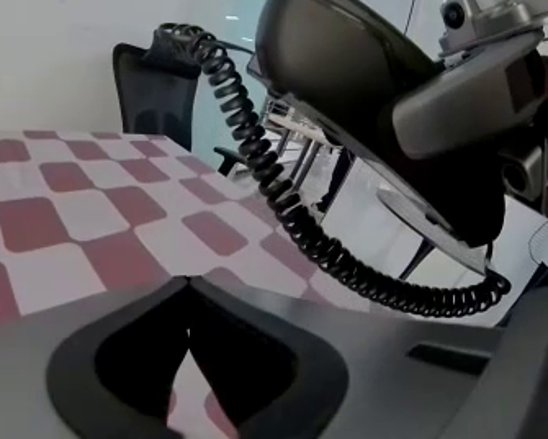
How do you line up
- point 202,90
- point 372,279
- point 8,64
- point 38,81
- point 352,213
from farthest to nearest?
point 352,213 → point 202,90 → point 38,81 → point 8,64 → point 372,279

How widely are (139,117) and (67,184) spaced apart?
786 millimetres

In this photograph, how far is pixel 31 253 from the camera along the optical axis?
155mm

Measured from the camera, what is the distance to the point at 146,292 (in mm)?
87

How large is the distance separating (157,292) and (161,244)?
18.9 centimetres

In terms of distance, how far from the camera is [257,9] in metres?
1.25

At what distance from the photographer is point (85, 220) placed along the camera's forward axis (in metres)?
0.22

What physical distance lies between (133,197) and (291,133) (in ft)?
9.23

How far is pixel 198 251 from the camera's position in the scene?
287 millimetres

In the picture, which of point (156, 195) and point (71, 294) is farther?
point (156, 195)

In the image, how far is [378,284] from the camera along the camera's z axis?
12.8 centimetres

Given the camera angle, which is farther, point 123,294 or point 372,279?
point 372,279

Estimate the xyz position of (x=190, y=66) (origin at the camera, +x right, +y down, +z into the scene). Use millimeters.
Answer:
(-363, -726, 978)

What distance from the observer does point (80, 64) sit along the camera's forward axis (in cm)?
62.9

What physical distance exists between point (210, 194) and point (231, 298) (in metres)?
0.35

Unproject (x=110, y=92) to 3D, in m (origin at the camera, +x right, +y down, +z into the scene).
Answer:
(-0.697, -0.544, 0.816)

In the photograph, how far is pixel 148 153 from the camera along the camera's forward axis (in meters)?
0.44

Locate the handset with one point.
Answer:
(352, 89)
